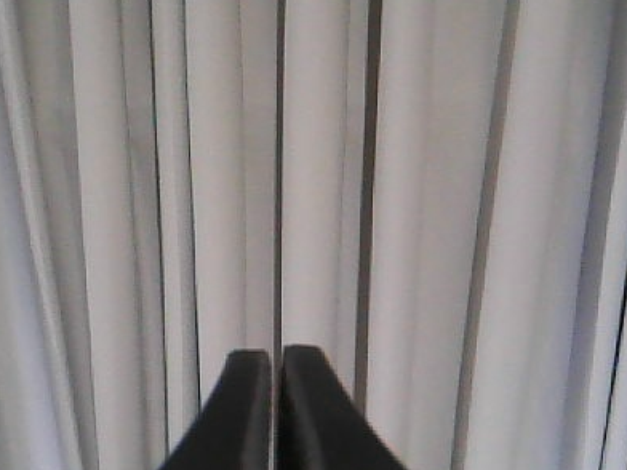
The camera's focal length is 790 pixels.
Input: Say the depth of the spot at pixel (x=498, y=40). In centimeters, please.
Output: 95.4 cm
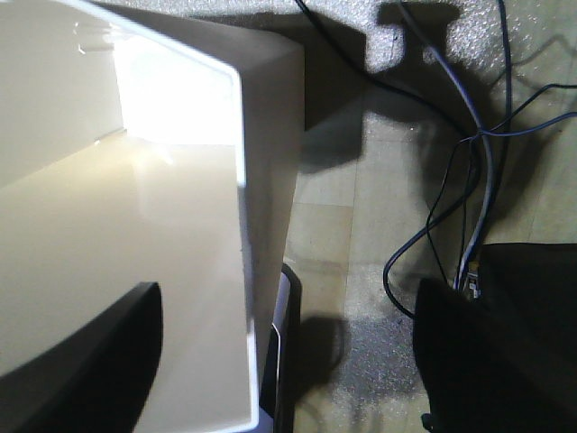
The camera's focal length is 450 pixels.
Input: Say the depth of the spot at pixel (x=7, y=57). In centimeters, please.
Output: 40.3 cm
